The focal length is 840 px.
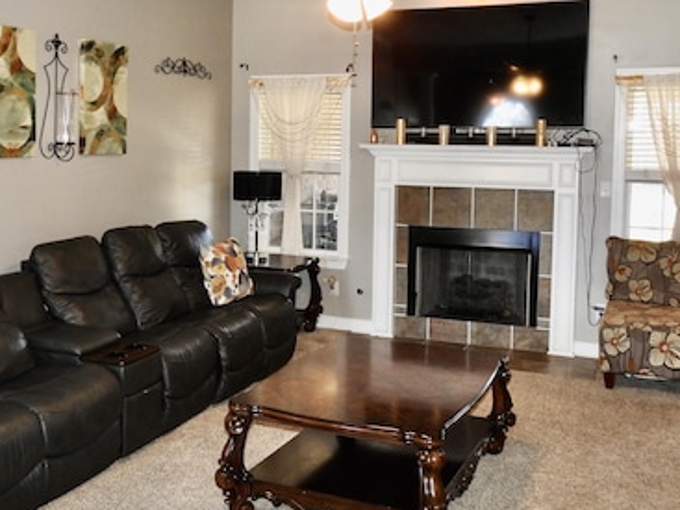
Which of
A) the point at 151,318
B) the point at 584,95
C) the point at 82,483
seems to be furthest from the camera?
the point at 584,95

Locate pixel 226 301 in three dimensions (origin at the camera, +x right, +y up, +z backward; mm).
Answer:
(-764, -309, -5676)

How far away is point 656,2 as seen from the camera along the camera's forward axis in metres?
6.12

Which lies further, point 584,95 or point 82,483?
point 584,95

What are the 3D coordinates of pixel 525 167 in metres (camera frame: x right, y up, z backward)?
(1.39, 0.66, -6.44)

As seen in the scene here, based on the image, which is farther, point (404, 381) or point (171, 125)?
point (171, 125)

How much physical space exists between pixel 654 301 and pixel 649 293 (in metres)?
0.06

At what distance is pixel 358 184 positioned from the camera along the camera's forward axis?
23.2 ft

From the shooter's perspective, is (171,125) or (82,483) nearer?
(82,483)

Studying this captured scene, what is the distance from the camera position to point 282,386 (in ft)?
12.8

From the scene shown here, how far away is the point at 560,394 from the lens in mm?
5555

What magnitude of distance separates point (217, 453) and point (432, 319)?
2.92m

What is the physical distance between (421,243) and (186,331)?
261 centimetres

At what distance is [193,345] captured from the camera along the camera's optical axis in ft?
15.6

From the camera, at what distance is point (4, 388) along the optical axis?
378 cm

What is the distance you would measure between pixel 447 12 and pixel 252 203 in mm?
2233

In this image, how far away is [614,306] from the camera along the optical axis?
5989 millimetres

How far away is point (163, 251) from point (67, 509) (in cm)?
225

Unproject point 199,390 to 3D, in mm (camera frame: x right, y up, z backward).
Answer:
(-804, -765, -4821)

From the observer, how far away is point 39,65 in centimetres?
491

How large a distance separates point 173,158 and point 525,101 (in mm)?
2722

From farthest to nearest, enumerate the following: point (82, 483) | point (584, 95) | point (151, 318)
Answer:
point (584, 95)
point (151, 318)
point (82, 483)

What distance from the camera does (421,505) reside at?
3367 millimetres
